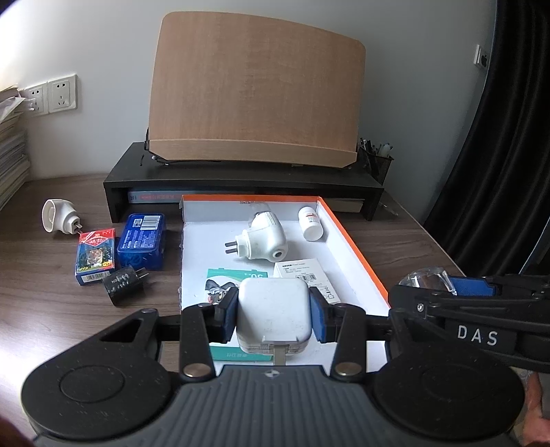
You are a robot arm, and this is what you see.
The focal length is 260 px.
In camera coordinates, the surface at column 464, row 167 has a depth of 64.0 cm.
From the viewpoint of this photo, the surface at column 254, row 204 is 40.7 cm away.
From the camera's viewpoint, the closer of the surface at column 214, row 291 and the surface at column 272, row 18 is the surface at column 214, row 291.
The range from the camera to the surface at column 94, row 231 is 31.5 cm.
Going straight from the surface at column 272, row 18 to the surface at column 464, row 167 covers 70.9 cm.
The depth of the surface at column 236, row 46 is 34.5 cm.
